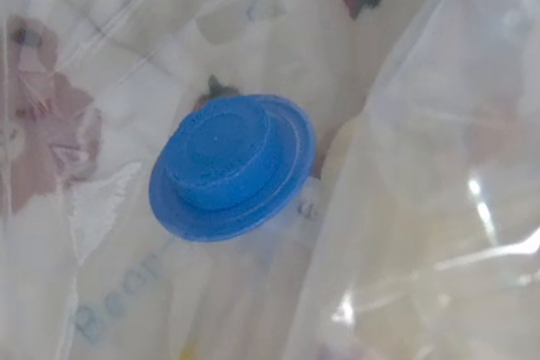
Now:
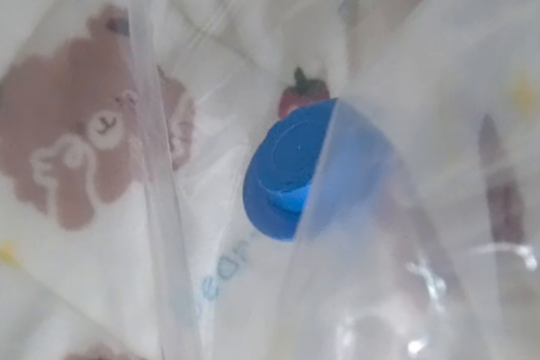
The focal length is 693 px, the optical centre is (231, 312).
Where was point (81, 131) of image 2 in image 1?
out of view
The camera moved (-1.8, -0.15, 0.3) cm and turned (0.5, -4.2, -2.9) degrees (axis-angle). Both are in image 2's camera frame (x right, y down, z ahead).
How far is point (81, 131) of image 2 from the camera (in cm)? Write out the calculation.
Match in image 1: out of view, so can't triangulate
Depth ≈ 27.1 cm
